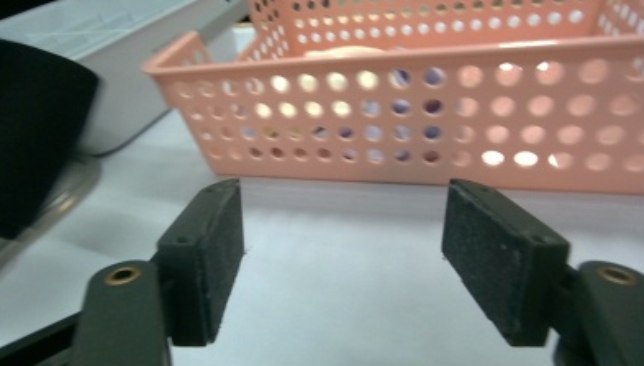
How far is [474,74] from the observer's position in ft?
0.506

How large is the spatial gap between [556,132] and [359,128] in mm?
90

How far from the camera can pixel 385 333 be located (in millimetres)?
146

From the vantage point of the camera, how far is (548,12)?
29.7 cm

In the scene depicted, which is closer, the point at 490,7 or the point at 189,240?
the point at 189,240

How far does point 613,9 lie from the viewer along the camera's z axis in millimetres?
266

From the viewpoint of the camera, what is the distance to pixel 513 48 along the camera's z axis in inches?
5.52

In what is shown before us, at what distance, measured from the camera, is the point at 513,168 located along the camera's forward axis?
181 millimetres

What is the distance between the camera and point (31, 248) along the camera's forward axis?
0.744 feet

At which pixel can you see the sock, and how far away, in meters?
(18, 137), 0.159 meters

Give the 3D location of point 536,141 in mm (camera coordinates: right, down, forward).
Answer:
(100, -19, 168)

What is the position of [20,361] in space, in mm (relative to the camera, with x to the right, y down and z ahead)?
(-51, 30, 59)

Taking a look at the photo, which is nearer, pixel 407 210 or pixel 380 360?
pixel 380 360

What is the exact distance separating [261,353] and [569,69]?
0.559 ft

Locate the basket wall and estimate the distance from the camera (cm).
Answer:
(461, 112), 16.7 cm

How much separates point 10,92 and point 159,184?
10.9 centimetres

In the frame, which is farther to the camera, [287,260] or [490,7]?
[490,7]

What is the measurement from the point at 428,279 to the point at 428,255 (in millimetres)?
14

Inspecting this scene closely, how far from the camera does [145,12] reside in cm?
46.4
